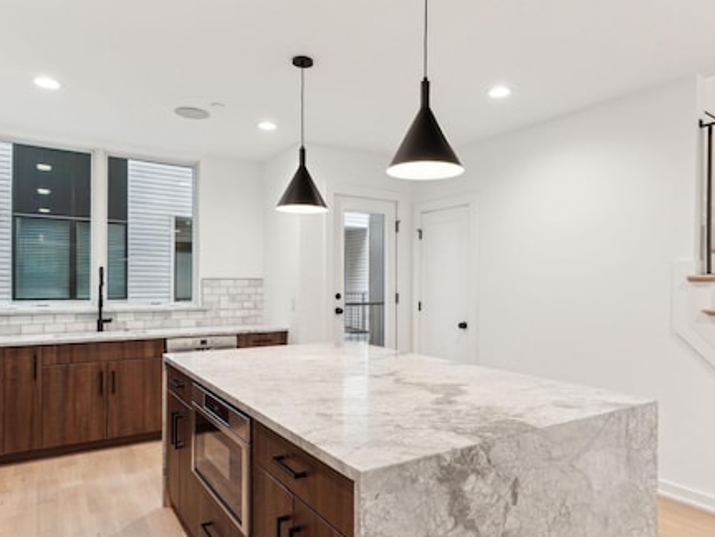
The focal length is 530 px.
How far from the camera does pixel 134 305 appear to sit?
4971mm

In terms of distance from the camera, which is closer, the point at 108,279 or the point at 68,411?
the point at 68,411

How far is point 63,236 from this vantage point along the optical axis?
15.6 ft

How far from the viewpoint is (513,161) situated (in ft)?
14.6

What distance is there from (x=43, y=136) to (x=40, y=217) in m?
0.68

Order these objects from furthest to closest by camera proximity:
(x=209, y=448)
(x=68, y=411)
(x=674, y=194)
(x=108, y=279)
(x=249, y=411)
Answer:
(x=108, y=279) → (x=68, y=411) → (x=674, y=194) → (x=209, y=448) → (x=249, y=411)

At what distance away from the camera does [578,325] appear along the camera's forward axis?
12.6 feet

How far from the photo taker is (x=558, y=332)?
4002mm

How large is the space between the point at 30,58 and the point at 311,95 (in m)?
1.65

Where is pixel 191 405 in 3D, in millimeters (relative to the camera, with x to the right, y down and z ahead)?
(-783, 649, 2485)

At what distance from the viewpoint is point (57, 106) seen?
13.1 feet

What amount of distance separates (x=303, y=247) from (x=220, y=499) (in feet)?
9.90

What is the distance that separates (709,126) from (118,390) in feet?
14.9

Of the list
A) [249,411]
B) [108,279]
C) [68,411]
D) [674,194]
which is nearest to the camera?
[249,411]

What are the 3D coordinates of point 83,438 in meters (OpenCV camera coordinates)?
(-2.09, 1.31, 4.04)

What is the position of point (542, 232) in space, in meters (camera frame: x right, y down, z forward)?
(1.47, -0.28, 4.18)

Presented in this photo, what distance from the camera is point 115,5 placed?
102 inches

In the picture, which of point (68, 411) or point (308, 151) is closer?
point (68, 411)

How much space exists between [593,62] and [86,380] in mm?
4124

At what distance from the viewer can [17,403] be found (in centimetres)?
382

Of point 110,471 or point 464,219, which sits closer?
point 110,471

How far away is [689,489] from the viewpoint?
312 cm

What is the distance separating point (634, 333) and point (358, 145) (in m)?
2.85
